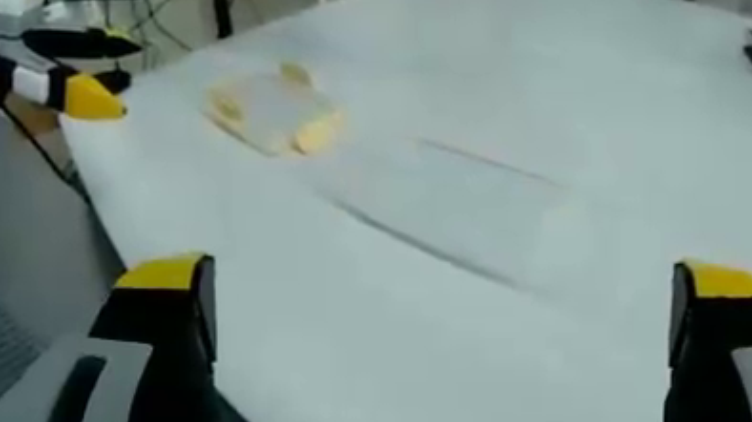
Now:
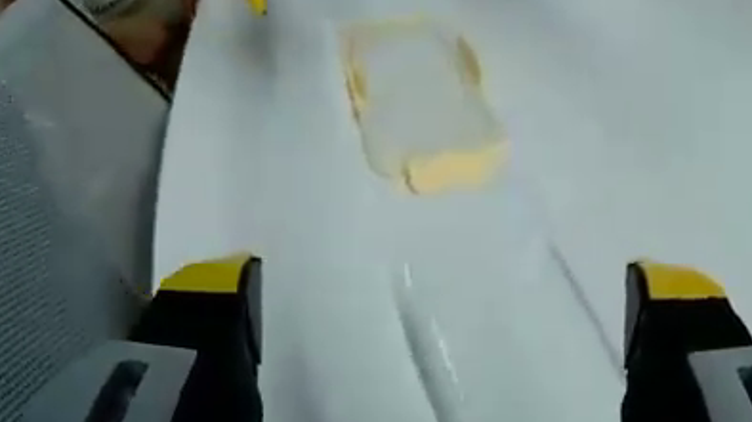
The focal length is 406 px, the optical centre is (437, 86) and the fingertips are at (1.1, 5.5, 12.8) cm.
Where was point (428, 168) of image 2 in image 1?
[309, 133]
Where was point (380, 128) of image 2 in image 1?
[259, 132]
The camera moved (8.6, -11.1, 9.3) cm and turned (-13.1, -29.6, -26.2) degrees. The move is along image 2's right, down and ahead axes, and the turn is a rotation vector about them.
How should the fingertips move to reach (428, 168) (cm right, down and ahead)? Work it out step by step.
In image 1: (309, 133)
Lens distortion: small
Without the rotation = (309, 133) rotated by (13.1, 29.6, 26.2) degrees = (532, 28)
Disparity in y = 28 - 168 = -140 px
Pixels from centre = 28 - 86 = -58 px
Depth = (focal length * move down - pixels from centre * move ahead) / disparity = (406 * (-11.1) - (-58) * 9.3) / (-140) = (-4506.6 - (-539.4)) / (-140) = -3967.2 / (-140) = 28.3 cm
Right of the camera ≈ -0.6 cm
Down from the camera ≈ 5.9 cm
From the fingertips = (right, down, depth) - fingertips = (-0.6, 5.9, 28.3) - (1.1, 5.5, 12.8) = (-1.7, 0.4, 15.5) cm
If I closed now, would that point be between the fingertips? no
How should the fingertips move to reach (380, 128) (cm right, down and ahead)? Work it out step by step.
In image 1: (259, 132)
Lens distortion: small
Without the rotation = (259, 132) rotated by (13.1, 29.6, 26.2) degrees = (491, 8)
Disparity in y = 8 - 128 = -120 px
Pixels from centre = 8 - 86 = -78 px
Depth = (focal length * move down - pixels from centre * move ahead) / disparity = (406 * (-11.1) - (-78) * 9.3) / (-120) = (-4506.6 - (-725.4)) / (-120) = -3781.2 / (-120) = 31.5 cm
Right of the camera = (x - centre x) * depth / focal length = (380 - 437) * 31.5 / 406 = -4.4 cm
Down from the camera = (y - centre y) * depth / focal length = (128 - 86) * 31.5 / 406 = 3.3 cm
From the fingertips = (right, down, depth) - fingertips = (-4.4, 3.3, 31.5) - (1.1, 5.5, 12.8) = (-5.5, -2.2, 18.7) cm
If I closed now, would that point be between the fingertips? no
